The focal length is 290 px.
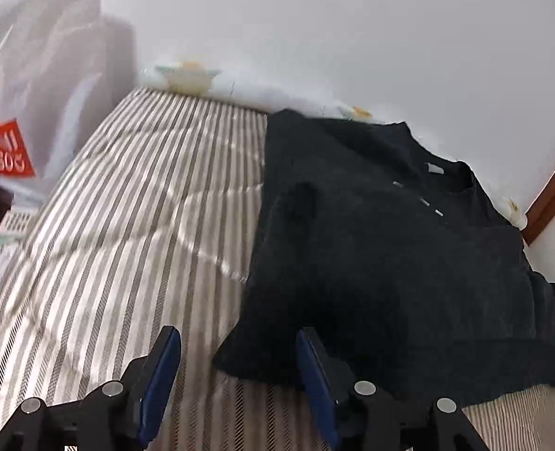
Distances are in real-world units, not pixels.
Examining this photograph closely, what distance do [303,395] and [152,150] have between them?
0.229m

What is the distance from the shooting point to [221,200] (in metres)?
0.218

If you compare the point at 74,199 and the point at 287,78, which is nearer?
the point at 74,199

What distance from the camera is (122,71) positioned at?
12.85 inches

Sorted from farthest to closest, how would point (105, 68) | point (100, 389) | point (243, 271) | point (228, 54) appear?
point (228, 54)
point (105, 68)
point (243, 271)
point (100, 389)

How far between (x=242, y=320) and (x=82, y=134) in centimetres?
32.0

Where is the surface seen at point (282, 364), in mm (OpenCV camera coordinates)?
(4, 70, 133)

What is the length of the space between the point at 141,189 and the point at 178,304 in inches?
4.00

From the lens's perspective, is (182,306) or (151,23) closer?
(182,306)

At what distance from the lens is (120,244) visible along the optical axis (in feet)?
0.528

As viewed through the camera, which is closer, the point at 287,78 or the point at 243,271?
the point at 243,271

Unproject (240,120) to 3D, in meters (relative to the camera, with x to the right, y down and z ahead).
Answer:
(-0.042, -0.129, 0.331)

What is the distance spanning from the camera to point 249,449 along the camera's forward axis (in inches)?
4.13

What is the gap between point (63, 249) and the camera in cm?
14.1

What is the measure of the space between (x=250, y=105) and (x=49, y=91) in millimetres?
258

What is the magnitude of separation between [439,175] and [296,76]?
10.86 inches

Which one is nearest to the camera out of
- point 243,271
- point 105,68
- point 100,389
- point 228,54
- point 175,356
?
point 100,389

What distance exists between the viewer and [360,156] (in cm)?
33.2

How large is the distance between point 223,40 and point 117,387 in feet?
1.322

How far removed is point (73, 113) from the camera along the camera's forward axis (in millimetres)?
273

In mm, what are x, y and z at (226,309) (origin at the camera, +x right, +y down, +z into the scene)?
(-28, 47, 156)

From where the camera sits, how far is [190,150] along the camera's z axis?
0.253 meters

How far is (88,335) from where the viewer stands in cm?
11.5
